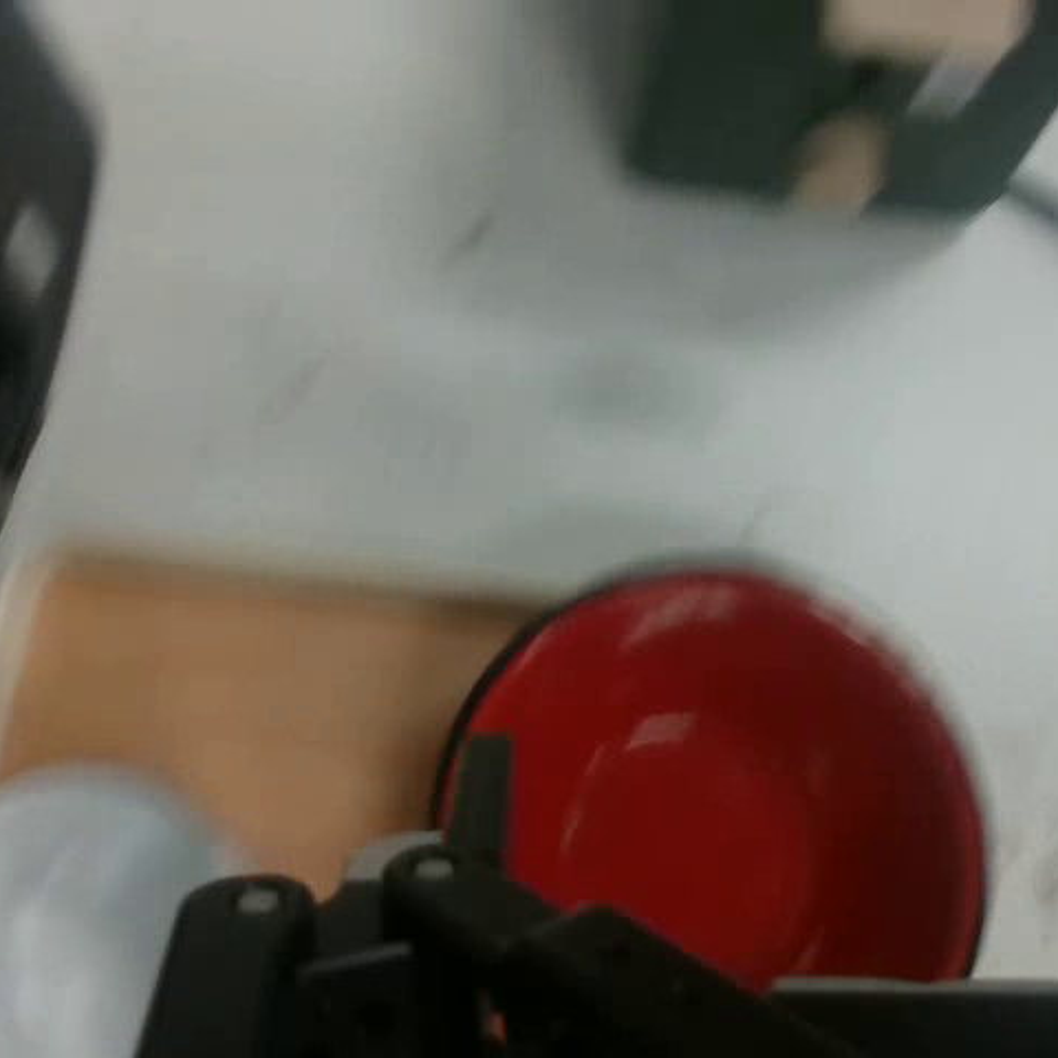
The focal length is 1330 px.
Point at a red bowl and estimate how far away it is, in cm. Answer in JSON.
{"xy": [737, 776], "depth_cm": 42.2}
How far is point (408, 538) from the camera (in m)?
0.459
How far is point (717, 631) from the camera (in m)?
0.396
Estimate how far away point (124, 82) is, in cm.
50.1
